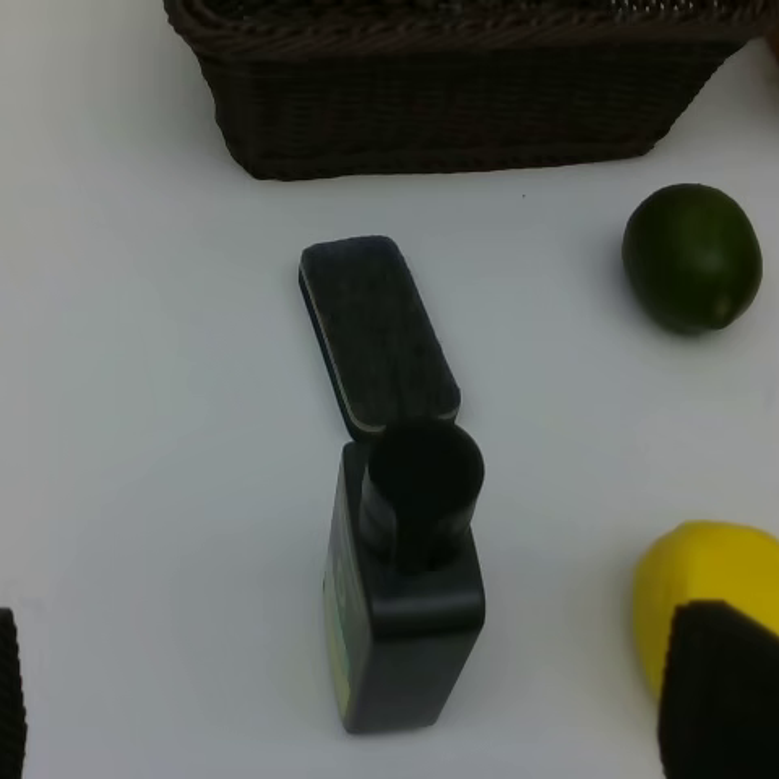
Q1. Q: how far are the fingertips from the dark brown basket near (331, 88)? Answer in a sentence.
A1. Distance from the claw tips to the dark brown basket near (331, 88) is estimated at 38.8 cm.

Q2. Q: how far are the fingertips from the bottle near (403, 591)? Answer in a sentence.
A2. Distance from the claw tips to the bottle near (403, 591) is estimated at 15.7 cm.

